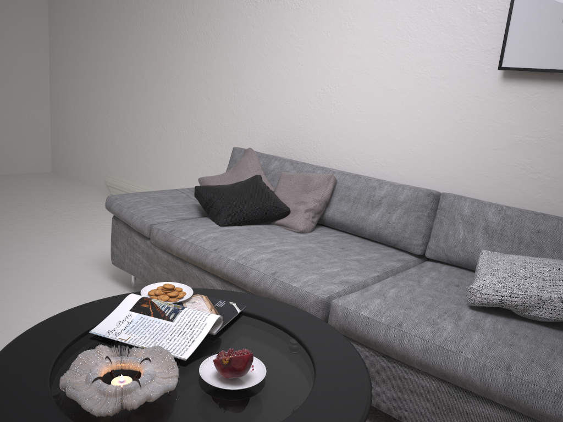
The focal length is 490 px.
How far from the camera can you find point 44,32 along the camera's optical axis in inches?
205

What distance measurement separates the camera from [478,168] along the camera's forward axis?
8.24 ft

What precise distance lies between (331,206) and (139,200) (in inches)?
41.0

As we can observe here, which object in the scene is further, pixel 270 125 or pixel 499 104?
pixel 270 125

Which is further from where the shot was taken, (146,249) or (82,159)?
(82,159)

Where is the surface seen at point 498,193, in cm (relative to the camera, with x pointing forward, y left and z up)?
(246, -100, 9)

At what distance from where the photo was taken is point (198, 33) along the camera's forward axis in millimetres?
3743

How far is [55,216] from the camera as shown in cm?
393

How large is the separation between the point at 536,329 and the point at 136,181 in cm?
376

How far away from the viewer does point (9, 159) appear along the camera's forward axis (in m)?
5.22

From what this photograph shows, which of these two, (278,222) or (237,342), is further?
(278,222)

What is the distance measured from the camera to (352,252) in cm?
228

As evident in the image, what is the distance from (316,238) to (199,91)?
1961mm

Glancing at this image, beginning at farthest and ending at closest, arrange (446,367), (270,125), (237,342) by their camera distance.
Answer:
(270,125), (446,367), (237,342)

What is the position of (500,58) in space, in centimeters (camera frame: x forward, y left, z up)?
(232, -95, 73)

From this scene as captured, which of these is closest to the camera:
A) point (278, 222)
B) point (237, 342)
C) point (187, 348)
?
point (187, 348)

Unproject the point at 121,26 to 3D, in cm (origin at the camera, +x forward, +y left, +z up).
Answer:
(438, 162, 167)

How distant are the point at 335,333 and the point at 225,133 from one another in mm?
2496

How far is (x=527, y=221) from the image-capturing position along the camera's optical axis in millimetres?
2098

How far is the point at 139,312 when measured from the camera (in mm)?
1419

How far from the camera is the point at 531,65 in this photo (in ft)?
7.34

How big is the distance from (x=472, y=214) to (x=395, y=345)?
0.90 m

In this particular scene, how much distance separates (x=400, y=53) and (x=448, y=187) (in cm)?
79
